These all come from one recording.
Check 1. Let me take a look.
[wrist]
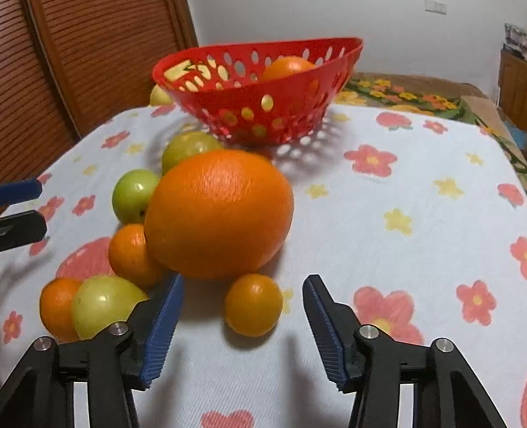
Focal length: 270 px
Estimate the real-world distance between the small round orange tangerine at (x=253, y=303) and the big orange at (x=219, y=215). Around 48 millimetres.
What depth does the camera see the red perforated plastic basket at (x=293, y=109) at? Roughly 231 millimetres.
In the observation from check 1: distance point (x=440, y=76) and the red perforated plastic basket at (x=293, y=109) Looks like 2120 millimetres.
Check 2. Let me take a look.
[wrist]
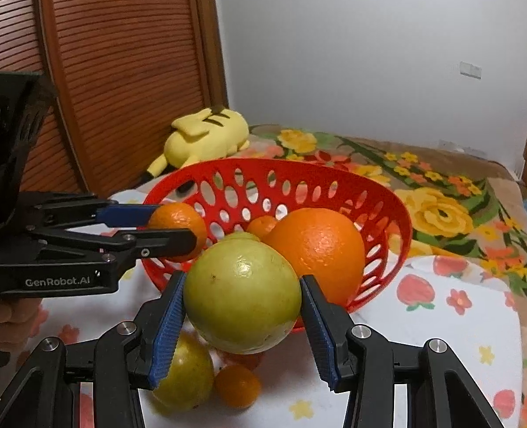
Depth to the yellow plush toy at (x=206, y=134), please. The yellow plush toy at (x=206, y=134) sits about 993 millimetres away.
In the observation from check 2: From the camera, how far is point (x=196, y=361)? Estimated at 170 millimetres.
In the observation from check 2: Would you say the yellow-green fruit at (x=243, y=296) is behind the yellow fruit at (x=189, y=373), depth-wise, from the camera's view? No
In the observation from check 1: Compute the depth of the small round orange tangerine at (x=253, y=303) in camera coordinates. Somewhere near 133 millimetres.
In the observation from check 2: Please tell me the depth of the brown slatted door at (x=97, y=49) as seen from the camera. Maybe 625 millimetres.
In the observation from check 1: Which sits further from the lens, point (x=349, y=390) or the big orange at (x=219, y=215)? The big orange at (x=219, y=215), I'd say.
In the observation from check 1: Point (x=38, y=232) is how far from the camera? Its depth is about 114 millimetres.
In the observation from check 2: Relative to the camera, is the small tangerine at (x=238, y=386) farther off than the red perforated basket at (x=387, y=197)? No
